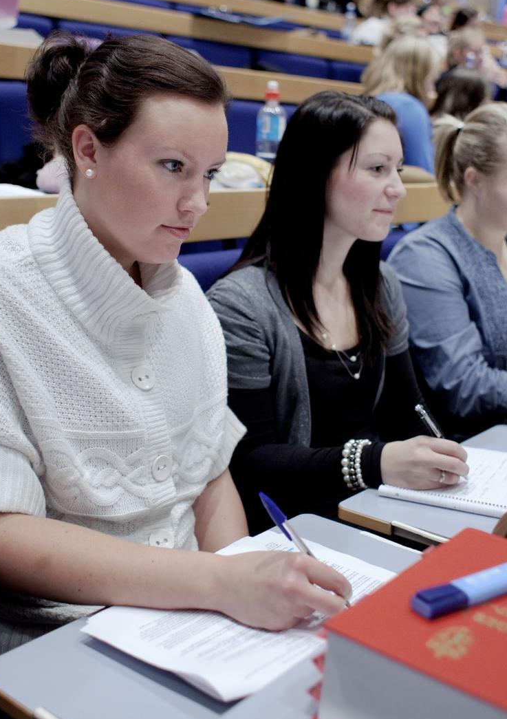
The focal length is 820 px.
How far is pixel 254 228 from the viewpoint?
6.39ft

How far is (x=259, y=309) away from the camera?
4.95ft

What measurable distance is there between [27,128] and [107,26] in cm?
248

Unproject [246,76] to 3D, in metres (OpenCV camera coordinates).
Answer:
(-0.03, -1.09, 3.15)

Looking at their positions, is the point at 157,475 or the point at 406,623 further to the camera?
the point at 157,475

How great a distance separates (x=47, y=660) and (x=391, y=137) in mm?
1175

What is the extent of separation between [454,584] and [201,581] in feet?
0.95

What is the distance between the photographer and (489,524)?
1.08 metres

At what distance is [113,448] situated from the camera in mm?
1024

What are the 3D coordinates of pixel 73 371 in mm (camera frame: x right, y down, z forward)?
(-214, 15, 989)

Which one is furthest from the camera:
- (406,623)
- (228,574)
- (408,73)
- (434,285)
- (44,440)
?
(408,73)

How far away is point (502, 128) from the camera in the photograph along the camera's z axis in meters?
1.97

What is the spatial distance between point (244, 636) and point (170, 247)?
49cm

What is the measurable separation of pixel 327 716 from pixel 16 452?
50 cm

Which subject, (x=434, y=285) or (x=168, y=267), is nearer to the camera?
(x=168, y=267)

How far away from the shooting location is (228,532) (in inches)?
47.4

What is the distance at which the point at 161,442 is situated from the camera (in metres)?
1.06

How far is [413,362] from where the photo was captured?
6.35ft

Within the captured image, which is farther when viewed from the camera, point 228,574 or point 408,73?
point 408,73

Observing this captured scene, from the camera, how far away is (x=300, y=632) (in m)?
0.79

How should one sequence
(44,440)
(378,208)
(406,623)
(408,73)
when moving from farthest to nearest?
(408,73), (378,208), (44,440), (406,623)

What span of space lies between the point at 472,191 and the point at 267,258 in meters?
0.72

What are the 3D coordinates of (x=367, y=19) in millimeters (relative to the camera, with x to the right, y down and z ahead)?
(824, -2469, 5883)
